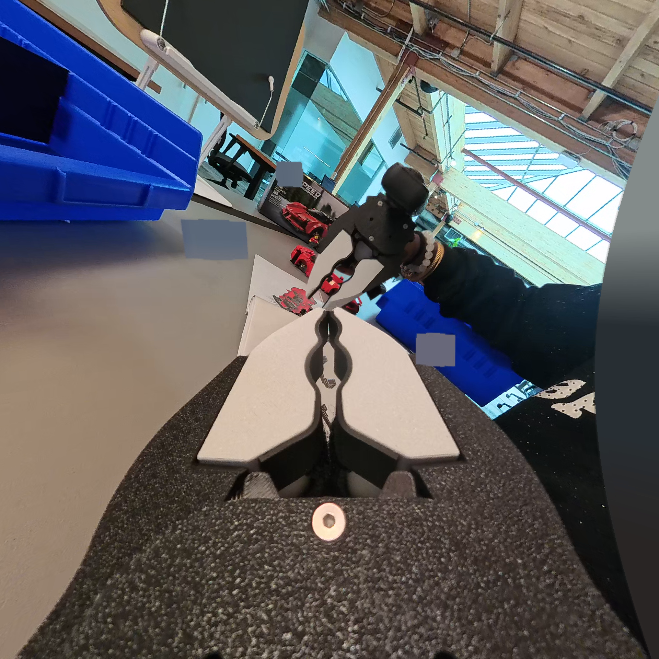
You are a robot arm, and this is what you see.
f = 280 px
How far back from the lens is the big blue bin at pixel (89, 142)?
It's about 287 mm away.
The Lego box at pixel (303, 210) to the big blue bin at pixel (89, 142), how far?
509 mm or so.
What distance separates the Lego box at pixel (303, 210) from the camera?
746 mm, roughly.
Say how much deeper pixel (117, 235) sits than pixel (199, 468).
191 mm farther.
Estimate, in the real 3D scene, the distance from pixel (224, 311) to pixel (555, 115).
About 5092 mm apart.
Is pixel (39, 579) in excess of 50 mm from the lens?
yes
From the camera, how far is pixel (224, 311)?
Roughly 263 mm.
